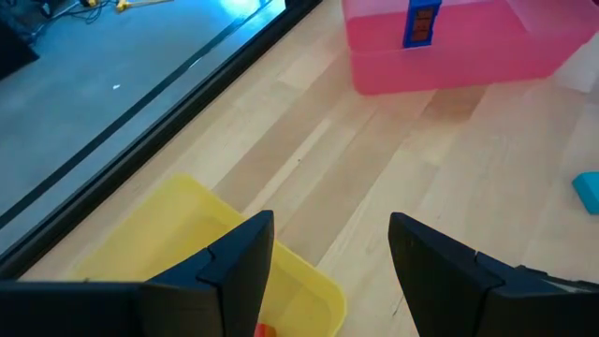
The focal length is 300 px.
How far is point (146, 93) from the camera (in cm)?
174.8
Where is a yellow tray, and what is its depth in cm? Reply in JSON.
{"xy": [183, 218], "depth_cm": 30.1}
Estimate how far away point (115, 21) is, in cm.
222.8
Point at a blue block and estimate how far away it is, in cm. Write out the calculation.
Location: (416, 36)
Edge pixels: (406, 21), (434, 25)
Size in the image = √((434 − 406)² + (25 − 21)²) = 28 px
Physical size ≈ 3.5 cm
Depth = focal length × physical size ÷ size in the image = 300 × 3.5 ÷ 28 = 37.5 cm
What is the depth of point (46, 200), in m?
1.429
